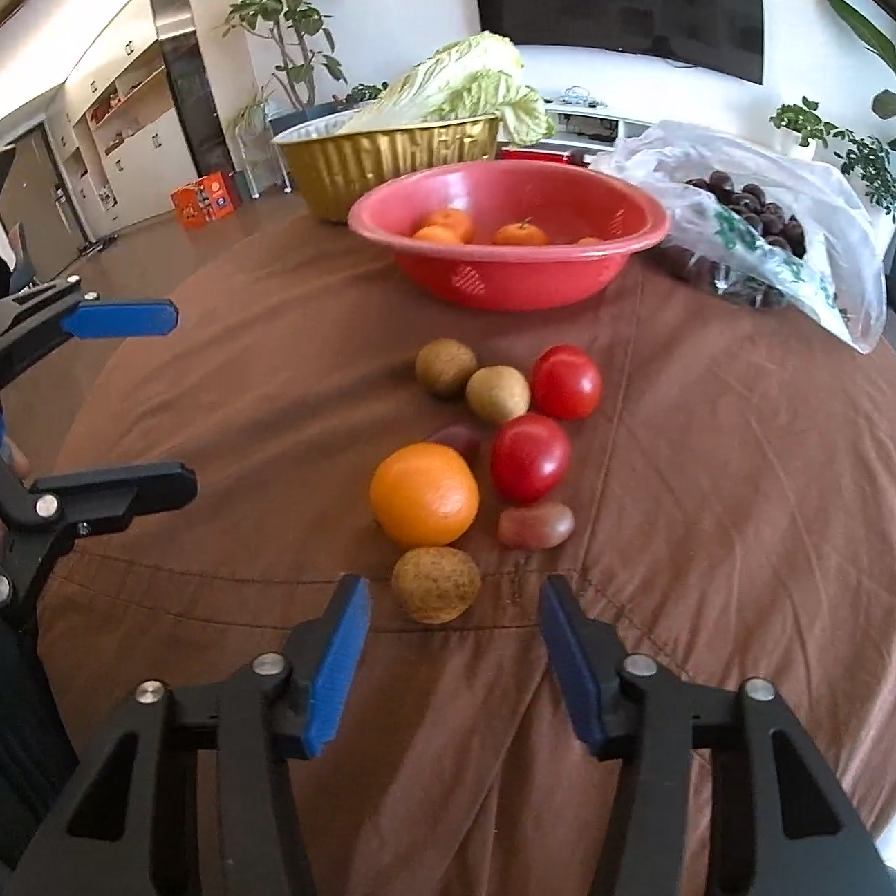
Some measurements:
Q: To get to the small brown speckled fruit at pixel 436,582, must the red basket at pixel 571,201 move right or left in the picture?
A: left
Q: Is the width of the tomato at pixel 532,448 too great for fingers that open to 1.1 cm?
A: yes
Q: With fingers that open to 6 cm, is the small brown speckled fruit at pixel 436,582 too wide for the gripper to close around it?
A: no
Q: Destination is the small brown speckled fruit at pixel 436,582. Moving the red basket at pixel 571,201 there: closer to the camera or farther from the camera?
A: closer
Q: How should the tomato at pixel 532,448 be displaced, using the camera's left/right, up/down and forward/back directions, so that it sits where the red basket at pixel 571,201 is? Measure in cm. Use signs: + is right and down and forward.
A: +6.3, -19.7, +11.9
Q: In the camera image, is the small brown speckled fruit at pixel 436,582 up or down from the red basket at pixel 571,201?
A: down
